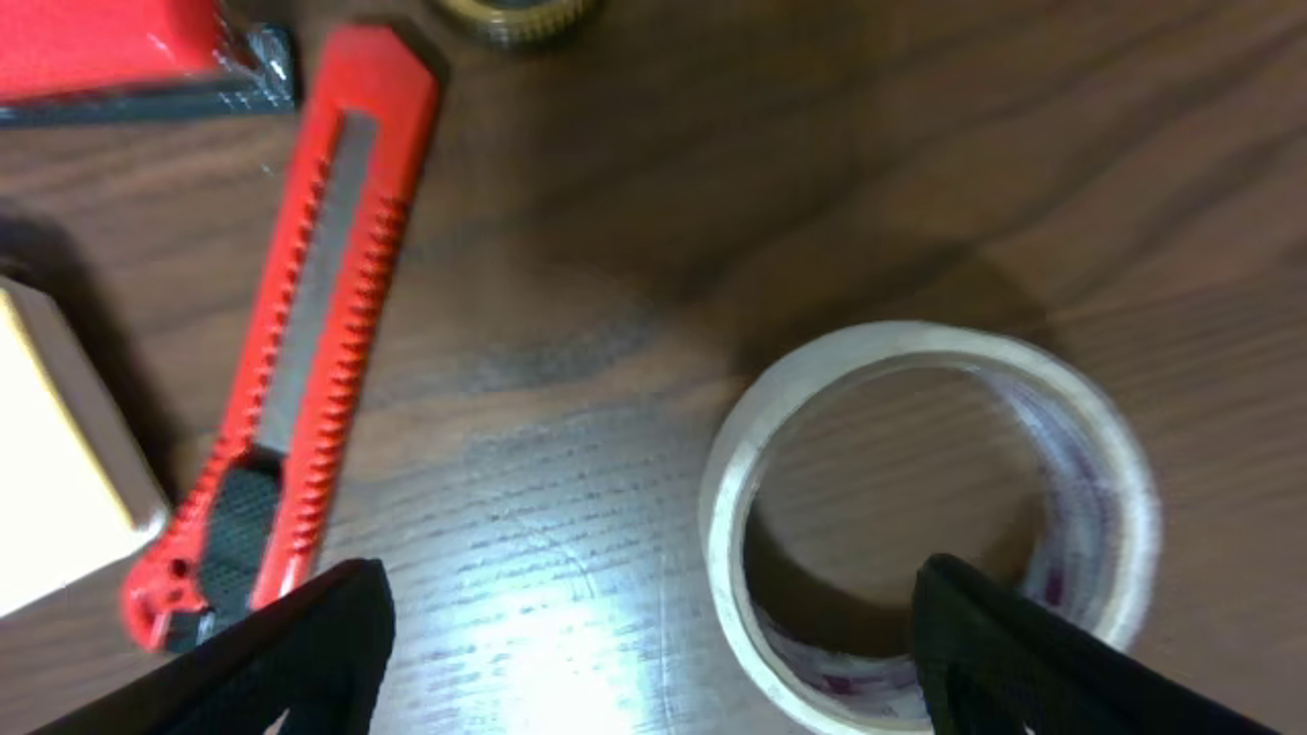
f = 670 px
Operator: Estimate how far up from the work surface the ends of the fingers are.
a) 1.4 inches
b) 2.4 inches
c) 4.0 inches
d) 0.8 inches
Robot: b) 2.4 inches
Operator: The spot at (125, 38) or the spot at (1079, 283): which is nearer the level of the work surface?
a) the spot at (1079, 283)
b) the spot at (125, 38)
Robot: a) the spot at (1079, 283)
